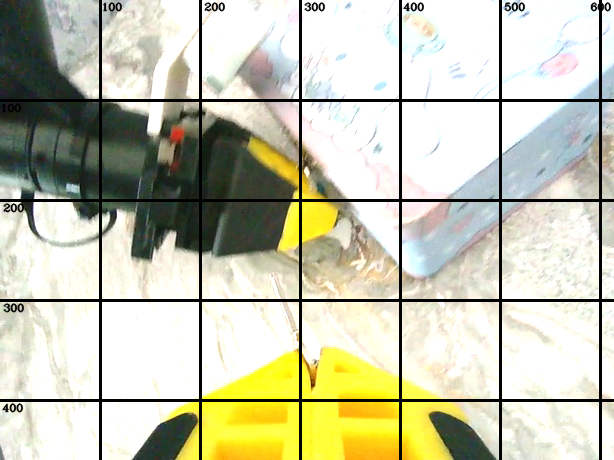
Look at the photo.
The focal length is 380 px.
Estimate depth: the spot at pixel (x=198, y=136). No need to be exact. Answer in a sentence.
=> The camera depth at the spot at pixel (x=198, y=136) is 7 inches.
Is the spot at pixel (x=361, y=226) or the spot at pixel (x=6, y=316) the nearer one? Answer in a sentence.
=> Between the spot at pixel (x=6, y=316) and the spot at pixel (x=361, y=226), the nearer to the camera turns out to be the spot at pixel (x=361, y=226).
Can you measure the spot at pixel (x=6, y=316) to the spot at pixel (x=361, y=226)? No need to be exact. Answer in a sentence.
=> distance from the spot at pixel (x=6, y=316) to the spot at pixel (x=361, y=226) is roughly 14 inches
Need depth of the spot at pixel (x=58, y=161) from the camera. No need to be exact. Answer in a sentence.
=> Relative to the camera, the spot at pixel (x=58, y=161) sits at a depth of 7 inches.
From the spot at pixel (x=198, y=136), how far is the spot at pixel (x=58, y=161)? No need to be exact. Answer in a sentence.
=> A string stretched from the spot at pixel (x=198, y=136) to the spot at pixel (x=58, y=161) would measure 3 inches.
